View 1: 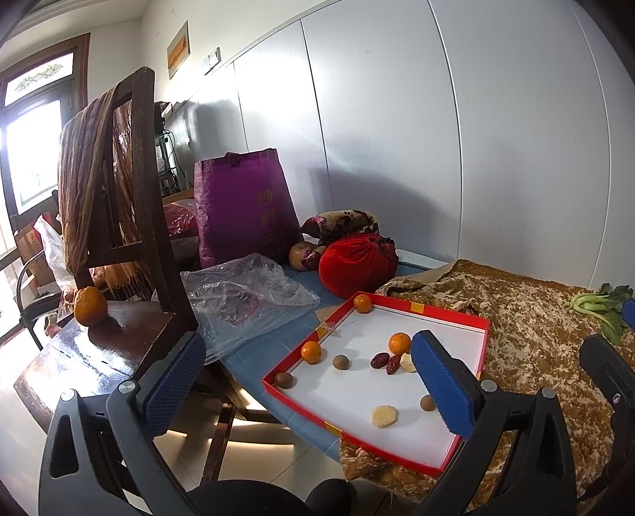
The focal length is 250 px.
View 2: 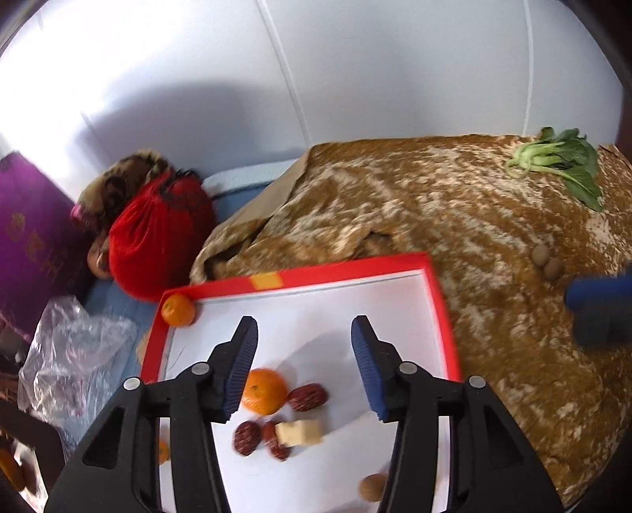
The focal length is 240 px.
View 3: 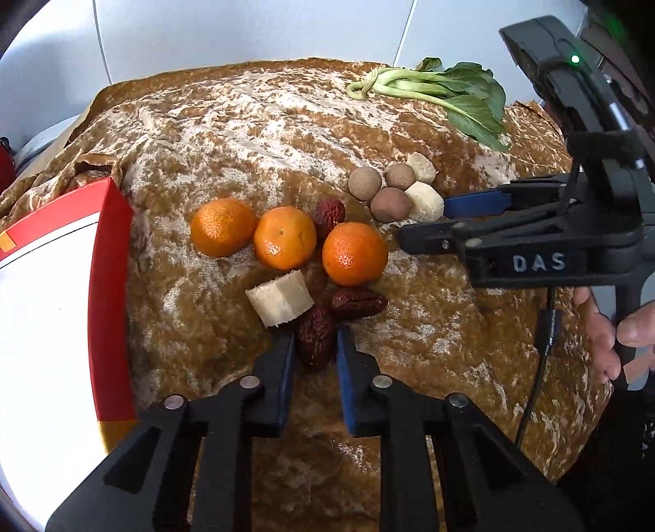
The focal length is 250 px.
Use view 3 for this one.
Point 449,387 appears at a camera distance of 4.1 inches.
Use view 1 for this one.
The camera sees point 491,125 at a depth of 14.9 inches.
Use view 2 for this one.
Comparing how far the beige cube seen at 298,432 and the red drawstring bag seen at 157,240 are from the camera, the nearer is the beige cube.
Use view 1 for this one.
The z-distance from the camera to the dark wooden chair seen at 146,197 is 13.7 inches.
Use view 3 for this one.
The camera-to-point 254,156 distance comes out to 6.3 inches.
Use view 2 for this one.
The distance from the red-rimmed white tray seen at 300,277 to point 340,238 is 1.9 inches.
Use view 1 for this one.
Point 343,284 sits 20.5 inches from the camera.
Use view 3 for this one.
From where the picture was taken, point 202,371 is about 4.0 inches away.
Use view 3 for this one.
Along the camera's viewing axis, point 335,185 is 6.5 inches out.
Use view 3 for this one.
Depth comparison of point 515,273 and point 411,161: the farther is point 411,161.
